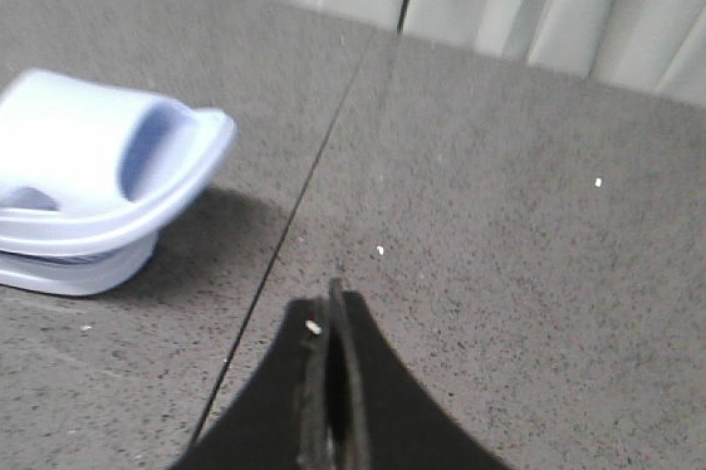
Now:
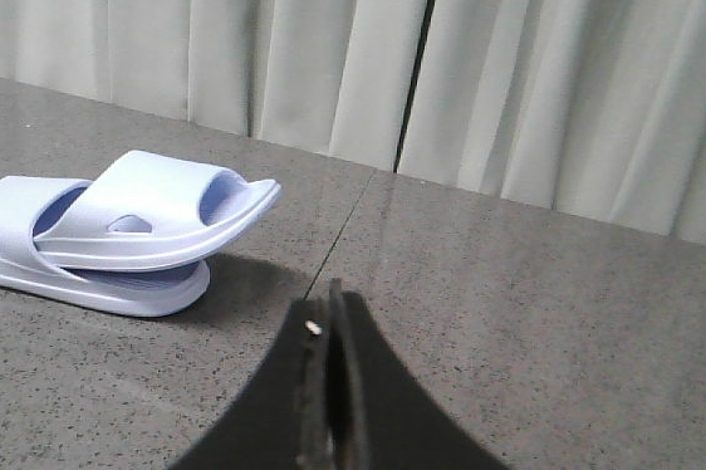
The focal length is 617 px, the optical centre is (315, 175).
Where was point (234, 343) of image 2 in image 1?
[187, 328]
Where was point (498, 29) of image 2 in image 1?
out of view
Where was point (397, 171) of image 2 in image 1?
[402, 29]
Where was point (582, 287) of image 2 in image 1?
[618, 201]
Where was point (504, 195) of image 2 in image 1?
[532, 59]
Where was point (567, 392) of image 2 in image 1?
[591, 372]
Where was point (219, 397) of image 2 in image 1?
[164, 419]
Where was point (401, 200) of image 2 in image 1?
[405, 77]
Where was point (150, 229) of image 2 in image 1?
[57, 207]
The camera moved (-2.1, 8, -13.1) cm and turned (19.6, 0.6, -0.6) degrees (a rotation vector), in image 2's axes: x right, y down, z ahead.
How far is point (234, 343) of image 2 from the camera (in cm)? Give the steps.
In image 1: (187, 328)
Lens distortion: small
With the camera's turn undone = (187, 328) rotated by (-19.6, -0.6, 0.6) degrees = (155, 583)
Shift in y = 583 - 343 = 240 px
Pixels from centre = 583 - 175 = 408 px
Depth = (focal length * move down - pixels from centre * move ahead) / shift = (617 * 8 - 408 * (-13.1)) / 240 = (4936 - (-5344.8)) / 240 = 10280.8 / 240 = 42.8 cm
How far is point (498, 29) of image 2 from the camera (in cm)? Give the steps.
In image 1: out of view, so can't triangulate
Estimated depth ≈ 70.1 cm
